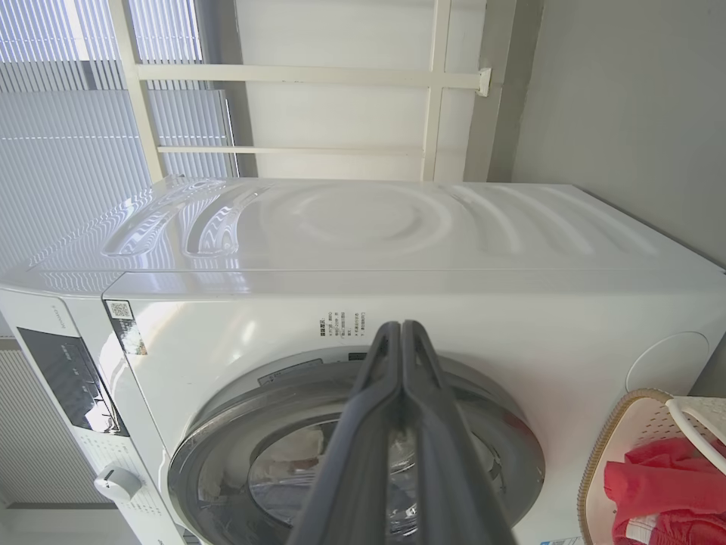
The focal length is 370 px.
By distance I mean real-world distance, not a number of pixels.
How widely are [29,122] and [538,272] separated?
1.407 metres

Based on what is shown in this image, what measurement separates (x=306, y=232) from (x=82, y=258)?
25.1 centimetres

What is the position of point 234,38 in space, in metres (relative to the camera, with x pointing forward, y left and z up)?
(0.991, 0.342, 0.624)

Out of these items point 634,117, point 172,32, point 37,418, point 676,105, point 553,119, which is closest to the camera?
point 676,105

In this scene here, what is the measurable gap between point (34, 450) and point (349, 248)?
2056mm

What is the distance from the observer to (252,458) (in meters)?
0.445

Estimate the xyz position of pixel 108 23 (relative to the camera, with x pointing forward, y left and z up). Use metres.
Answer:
(0.969, 0.663, 0.649)

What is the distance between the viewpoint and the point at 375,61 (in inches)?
39.89

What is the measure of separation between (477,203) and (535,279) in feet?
0.764

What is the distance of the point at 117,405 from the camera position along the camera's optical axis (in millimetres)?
424

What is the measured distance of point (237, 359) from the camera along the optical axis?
1.275 ft

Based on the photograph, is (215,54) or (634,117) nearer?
(634,117)

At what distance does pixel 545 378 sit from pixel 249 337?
32.2 centimetres

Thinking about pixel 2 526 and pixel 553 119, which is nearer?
pixel 553 119

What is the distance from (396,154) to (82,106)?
2.946 feet

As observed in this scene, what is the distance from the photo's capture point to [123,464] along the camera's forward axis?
1.553 feet

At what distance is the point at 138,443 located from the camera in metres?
0.453

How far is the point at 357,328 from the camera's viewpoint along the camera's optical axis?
0.365m

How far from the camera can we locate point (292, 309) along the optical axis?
358 millimetres

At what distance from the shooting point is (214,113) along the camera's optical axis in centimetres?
106.5

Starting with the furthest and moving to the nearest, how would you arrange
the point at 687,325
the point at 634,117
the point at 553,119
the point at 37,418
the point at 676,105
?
the point at 37,418 → the point at 553,119 → the point at 634,117 → the point at 676,105 → the point at 687,325

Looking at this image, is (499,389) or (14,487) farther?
(14,487)

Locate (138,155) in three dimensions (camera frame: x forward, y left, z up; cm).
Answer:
(111.3, 65.6, 34.2)
